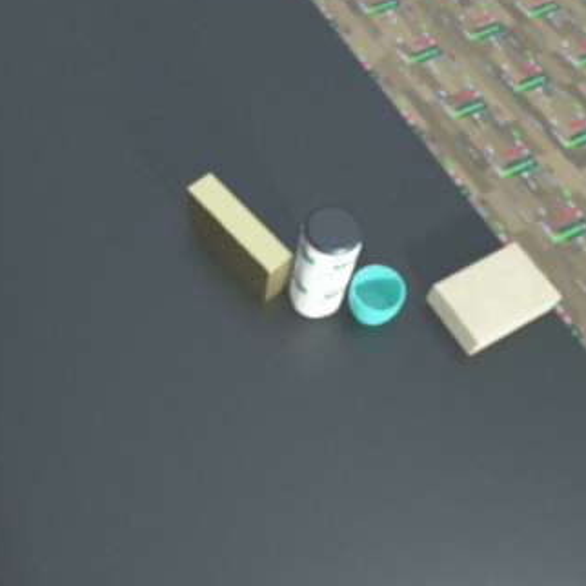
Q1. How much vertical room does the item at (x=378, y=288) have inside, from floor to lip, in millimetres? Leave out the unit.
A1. 40

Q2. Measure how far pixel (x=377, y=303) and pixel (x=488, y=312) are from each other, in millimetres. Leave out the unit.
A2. 111

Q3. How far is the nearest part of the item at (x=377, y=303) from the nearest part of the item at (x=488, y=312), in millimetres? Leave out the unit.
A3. 36

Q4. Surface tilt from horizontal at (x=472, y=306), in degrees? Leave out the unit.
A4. 0

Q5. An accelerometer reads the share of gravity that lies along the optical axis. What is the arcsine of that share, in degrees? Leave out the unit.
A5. 63

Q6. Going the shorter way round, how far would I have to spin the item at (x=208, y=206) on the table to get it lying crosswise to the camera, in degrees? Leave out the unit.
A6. 47

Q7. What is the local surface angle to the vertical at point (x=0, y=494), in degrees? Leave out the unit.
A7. 90

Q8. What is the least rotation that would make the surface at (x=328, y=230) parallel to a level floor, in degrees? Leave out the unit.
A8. 0

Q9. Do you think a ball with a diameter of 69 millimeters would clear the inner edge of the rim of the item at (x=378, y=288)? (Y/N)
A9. N.

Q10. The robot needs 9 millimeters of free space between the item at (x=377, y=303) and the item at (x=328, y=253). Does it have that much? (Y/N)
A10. N.

